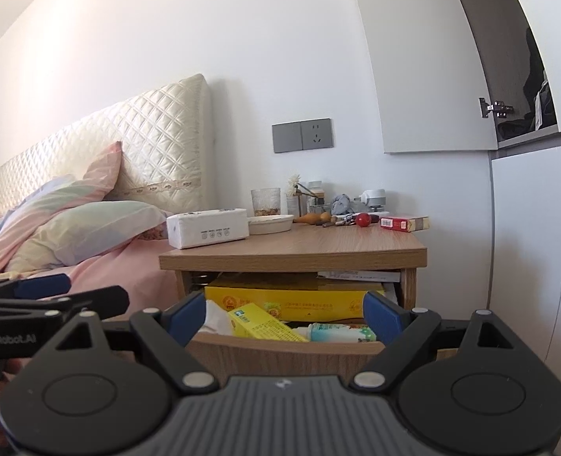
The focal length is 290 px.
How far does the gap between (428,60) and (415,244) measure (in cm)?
62.7

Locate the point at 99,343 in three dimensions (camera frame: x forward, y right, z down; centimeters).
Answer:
(6.1, -4.7, 3.0)

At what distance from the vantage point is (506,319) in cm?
58.0

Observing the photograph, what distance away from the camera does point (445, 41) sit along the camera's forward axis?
2.043 ft

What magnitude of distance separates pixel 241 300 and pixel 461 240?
64.7 cm

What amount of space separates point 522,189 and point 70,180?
1268mm

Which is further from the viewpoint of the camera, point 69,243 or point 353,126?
point 353,126

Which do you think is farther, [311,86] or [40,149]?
[40,149]

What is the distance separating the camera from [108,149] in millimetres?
798

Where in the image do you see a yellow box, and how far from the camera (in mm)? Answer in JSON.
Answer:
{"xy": [263, 322], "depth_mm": 336}

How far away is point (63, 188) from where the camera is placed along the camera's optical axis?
0.606 meters

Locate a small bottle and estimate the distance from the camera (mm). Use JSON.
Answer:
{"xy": [335, 332], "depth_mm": 363}

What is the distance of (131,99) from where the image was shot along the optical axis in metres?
0.826

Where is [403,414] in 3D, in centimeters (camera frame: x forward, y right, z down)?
(4.5, 2.4, 3.7)

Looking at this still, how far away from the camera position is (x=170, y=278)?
58.4 centimetres

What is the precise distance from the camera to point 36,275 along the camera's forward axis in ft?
1.230

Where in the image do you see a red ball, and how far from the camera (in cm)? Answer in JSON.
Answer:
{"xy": [363, 219], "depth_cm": 57.4}

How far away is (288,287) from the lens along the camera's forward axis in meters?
0.427

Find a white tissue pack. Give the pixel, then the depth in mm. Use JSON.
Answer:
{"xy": [207, 227], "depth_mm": 498}

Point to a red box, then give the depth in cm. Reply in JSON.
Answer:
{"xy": [402, 223], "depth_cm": 46.4}

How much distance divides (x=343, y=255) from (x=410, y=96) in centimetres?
58.2

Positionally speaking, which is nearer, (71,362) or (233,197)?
(71,362)
